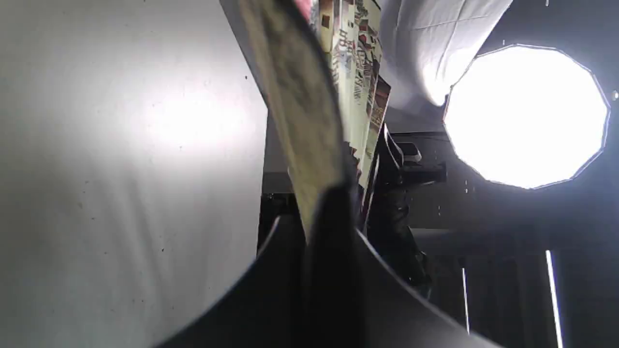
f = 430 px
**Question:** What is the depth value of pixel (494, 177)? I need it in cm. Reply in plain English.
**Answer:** Pixel (494, 177) lies at roughly 276 cm from the camera.

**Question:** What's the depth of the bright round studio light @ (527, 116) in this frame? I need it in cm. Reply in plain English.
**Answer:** Measured from the camera, the bright round studio light @ (527, 116) is 273 cm away.

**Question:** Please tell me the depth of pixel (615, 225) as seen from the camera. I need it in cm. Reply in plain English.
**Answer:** By my estimate, pixel (615, 225) is 339 cm from the camera.

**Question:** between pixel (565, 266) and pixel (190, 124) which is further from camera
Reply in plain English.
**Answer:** Out of pixel (565, 266) and pixel (190, 124), the one further from the camera is pixel (565, 266).

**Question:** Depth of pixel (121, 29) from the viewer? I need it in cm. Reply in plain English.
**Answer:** Pixel (121, 29) is at a depth of 33 cm.

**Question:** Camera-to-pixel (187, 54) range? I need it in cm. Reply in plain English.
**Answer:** Along the camera's viewing axis, pixel (187, 54) is 46 cm out.

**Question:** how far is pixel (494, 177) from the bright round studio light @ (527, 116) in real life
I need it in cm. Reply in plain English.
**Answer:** In the real scene, the bright round studio light @ (527, 116) and pixel (494, 177) are separated by 43 cm, point to point.

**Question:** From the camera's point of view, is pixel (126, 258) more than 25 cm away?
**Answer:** Yes.

